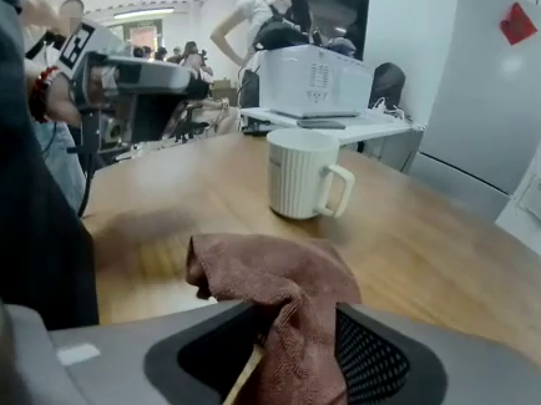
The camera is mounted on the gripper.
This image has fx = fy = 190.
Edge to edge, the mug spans 9 centimeters.
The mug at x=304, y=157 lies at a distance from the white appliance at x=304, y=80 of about 55 centimeters.
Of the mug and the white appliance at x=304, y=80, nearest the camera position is the mug.
